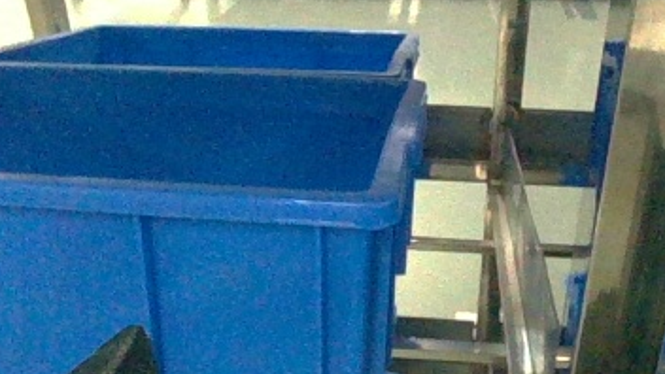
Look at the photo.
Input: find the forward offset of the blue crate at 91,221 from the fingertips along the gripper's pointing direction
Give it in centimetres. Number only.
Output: 27.3
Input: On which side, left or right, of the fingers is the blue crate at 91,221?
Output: left
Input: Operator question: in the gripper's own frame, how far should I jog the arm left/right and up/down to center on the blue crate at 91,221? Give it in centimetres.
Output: left by 18.2 and down by 15.9
